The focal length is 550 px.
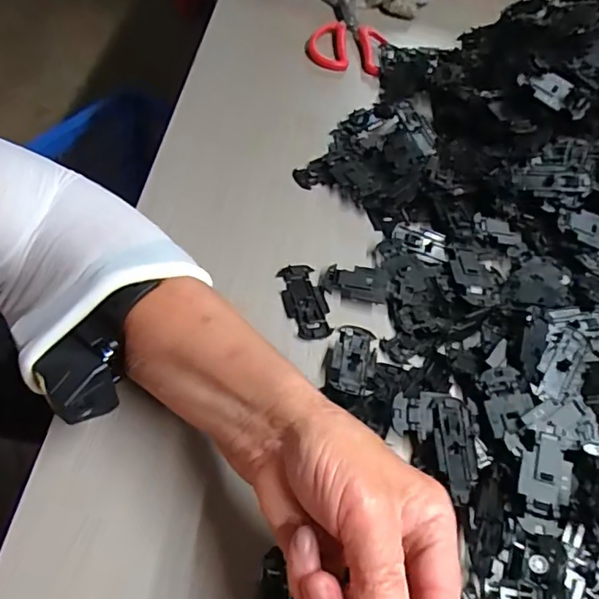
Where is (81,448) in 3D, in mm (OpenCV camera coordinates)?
(-117, 80, 293)

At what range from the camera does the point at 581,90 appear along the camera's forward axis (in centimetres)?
45.4

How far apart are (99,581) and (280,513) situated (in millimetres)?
102

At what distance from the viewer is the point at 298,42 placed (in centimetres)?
59.7

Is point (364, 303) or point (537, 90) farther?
point (537, 90)

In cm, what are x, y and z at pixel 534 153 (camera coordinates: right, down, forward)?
(19.9, -12.4, 46.1)

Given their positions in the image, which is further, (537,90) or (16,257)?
(537,90)

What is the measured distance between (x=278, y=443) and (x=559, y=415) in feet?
0.64

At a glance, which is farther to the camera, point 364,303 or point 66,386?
point 364,303

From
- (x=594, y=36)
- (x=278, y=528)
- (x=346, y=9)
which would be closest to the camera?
(x=278, y=528)

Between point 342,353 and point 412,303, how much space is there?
70mm

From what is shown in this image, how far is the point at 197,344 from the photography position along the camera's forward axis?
11.14 inches

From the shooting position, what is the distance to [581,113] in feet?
1.52

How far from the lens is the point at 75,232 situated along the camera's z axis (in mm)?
321

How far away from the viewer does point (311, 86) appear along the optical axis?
1.928 ft

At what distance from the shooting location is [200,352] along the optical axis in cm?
28.2

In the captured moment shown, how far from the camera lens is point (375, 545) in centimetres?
21.6

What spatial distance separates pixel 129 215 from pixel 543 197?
0.33 metres

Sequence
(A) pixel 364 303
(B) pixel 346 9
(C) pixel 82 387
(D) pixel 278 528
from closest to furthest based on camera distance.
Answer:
(D) pixel 278 528, (C) pixel 82 387, (A) pixel 364 303, (B) pixel 346 9

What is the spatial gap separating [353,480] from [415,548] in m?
0.05

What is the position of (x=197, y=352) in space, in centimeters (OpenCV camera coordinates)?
(-5.3, 2.8, 28.2)

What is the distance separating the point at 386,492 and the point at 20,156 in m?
0.28

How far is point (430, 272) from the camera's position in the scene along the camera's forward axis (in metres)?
0.41
